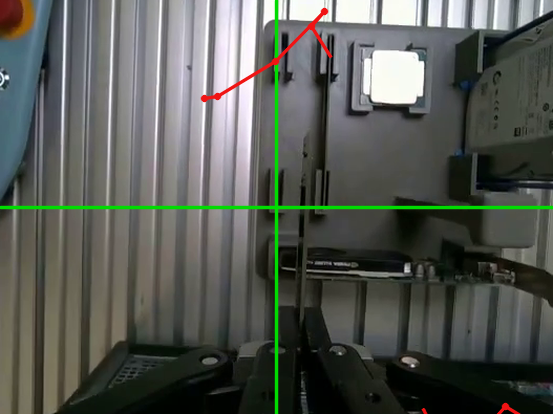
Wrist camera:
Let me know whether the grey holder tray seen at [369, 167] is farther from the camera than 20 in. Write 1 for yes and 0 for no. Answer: 0
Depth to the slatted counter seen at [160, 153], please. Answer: I'd estimate 13.7 in.
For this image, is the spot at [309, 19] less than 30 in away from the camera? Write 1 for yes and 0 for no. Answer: 1
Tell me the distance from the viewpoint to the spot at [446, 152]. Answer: About 13.8 in.
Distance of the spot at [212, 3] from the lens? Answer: Approximately 13.6 in.
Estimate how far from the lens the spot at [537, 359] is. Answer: Roughly 14.9 in from the viewpoint.
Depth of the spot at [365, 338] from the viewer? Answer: That's 14.5 in.
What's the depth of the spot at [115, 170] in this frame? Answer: About 13.6 in from the camera.
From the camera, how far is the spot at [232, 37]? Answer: Depth: 13.7 in.
